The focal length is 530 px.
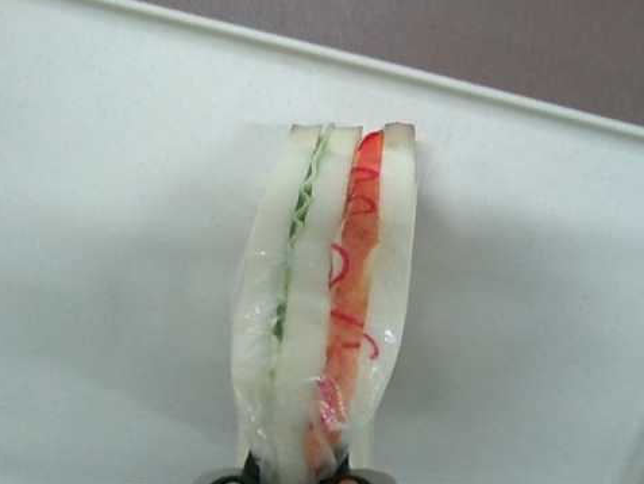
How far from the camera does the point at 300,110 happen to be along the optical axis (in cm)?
21.8

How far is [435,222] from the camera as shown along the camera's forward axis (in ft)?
0.74

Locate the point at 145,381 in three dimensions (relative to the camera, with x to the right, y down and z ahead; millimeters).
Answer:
(-85, 67, 251)

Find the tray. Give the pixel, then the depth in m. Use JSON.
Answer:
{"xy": [73, 245], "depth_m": 0.237}

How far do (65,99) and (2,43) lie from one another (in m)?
0.03

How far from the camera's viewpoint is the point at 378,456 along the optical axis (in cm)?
25.3

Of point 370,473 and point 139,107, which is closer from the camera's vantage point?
point 370,473

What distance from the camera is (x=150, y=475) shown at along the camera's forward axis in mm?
264

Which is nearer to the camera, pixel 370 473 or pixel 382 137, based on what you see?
pixel 370 473

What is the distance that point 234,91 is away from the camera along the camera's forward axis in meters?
0.22

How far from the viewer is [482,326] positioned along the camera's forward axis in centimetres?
23.5

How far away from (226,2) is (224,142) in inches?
2.09

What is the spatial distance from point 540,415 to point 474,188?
117 millimetres

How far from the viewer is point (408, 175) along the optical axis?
0.17 meters

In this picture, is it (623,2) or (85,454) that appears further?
(85,454)

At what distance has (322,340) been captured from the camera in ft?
0.47

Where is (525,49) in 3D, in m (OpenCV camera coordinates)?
(0.080, -0.076, 0.207)

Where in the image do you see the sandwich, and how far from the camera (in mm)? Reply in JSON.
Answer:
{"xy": [330, 298], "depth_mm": 146}

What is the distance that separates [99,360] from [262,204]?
13.6cm
